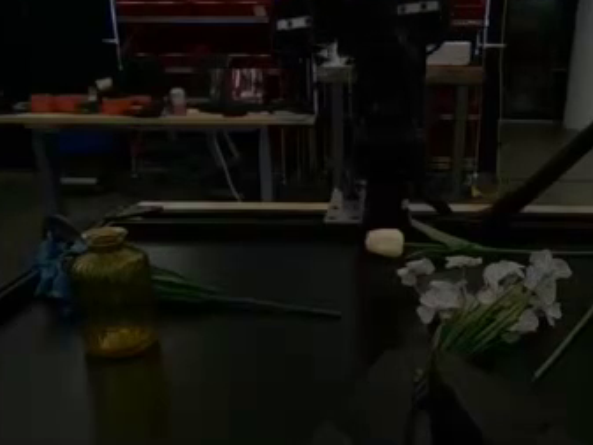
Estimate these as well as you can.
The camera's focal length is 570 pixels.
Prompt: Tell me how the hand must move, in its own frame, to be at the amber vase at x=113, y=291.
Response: left by 21.4 centimetres, down by 10.3 centimetres and forward by 31.6 centimetres

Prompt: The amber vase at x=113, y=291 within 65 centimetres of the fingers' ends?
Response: yes

